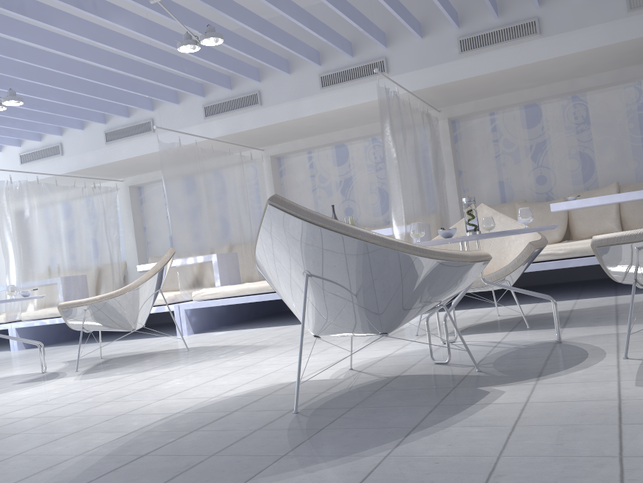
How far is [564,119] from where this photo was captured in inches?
263

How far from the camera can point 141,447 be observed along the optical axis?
6.61ft

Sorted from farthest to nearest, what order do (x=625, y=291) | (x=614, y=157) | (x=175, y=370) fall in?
(x=614, y=157) > (x=625, y=291) > (x=175, y=370)

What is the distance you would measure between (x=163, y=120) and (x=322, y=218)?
5555 mm

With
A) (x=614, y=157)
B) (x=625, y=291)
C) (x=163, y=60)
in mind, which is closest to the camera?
(x=625, y=291)

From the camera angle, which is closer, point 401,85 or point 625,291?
point 625,291

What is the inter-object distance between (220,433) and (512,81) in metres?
5.17

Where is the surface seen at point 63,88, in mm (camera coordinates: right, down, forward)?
(-2436, -1441, 6175)

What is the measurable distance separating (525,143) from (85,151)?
506 centimetres

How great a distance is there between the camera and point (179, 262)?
20.2 feet

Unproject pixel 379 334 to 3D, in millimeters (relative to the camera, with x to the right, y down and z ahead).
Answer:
(213, 339, 2355)

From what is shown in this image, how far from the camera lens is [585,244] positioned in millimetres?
4579

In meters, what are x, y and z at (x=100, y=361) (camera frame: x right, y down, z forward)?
(-1.62, 0.88, 4.75)

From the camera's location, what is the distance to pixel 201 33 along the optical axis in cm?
473

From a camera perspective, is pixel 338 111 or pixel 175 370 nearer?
pixel 175 370

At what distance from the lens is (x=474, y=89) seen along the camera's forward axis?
6.36 meters

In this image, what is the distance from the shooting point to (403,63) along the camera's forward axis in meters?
6.14

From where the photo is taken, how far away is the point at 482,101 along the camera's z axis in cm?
683

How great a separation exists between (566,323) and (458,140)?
12.9 ft

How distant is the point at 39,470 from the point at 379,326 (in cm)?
118

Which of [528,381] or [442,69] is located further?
[442,69]

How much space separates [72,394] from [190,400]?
0.93m

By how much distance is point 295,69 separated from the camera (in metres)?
6.61
